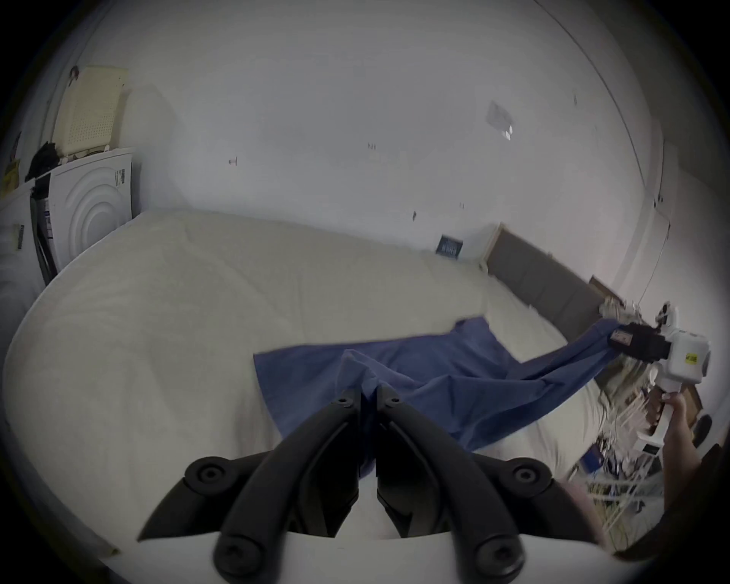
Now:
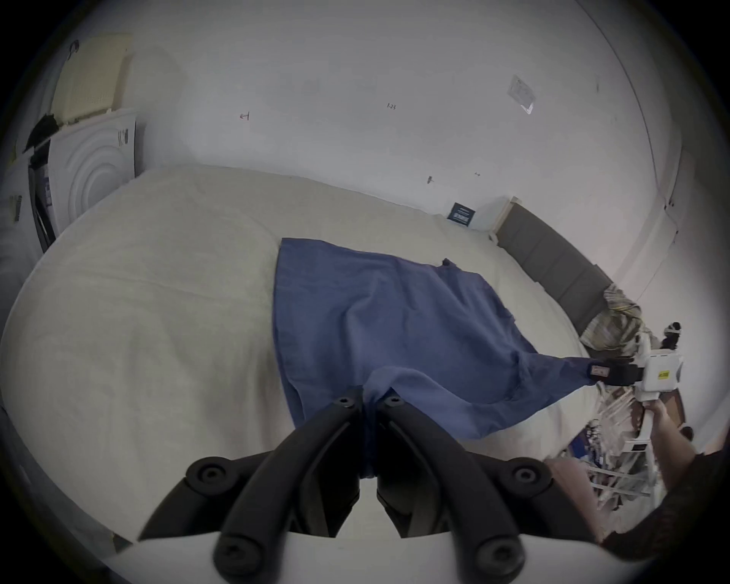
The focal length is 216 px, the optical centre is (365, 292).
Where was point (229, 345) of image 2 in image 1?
[210, 391]
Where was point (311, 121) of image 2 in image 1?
[296, 166]
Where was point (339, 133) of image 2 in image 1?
[323, 177]
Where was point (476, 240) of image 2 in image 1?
[465, 272]
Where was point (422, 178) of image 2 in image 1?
[407, 214]
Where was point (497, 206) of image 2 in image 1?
[485, 234]
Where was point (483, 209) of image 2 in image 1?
[470, 239]
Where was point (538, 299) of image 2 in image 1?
[530, 324]
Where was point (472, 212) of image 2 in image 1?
[460, 244]
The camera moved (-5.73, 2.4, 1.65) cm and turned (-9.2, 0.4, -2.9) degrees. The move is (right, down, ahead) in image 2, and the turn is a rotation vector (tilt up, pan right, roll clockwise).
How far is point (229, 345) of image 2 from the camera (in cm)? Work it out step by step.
Same point in image 1: (210, 391)
Lens distortion: too large to triangulate
Depth by eye ≈ 25.2 cm
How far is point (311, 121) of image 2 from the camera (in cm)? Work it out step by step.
Same point in image 1: (296, 166)
Lens distortion: too large to triangulate
Depth by eye ≈ 76.3 cm
